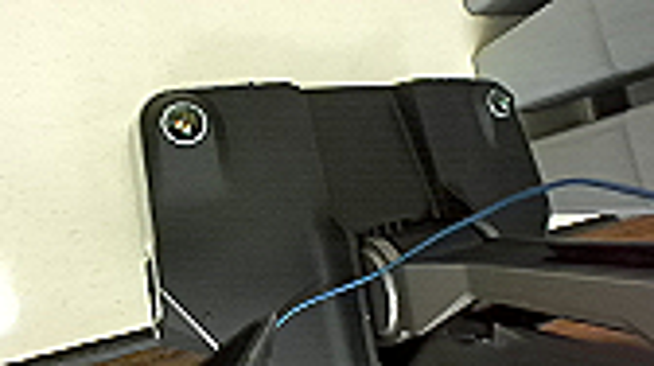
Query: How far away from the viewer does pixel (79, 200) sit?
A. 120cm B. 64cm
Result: B
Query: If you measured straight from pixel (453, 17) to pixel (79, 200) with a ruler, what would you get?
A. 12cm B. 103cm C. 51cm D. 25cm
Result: B
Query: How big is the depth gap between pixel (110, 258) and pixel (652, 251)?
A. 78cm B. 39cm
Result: B
